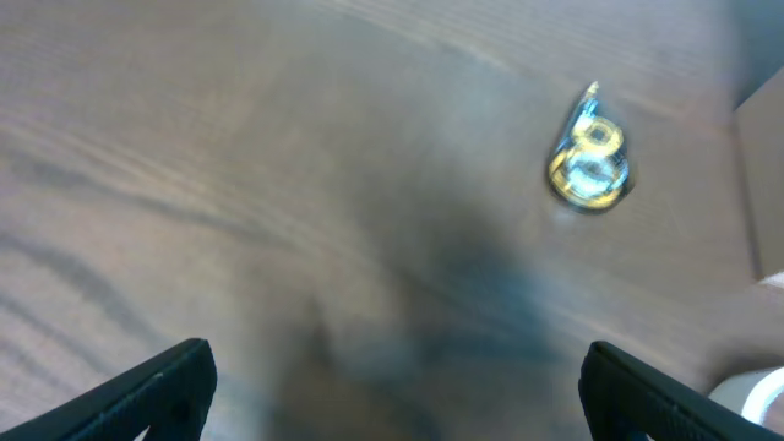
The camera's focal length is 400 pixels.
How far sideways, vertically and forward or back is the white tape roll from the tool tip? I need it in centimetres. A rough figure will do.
right by 14 cm, down by 6 cm, forward by 4 cm
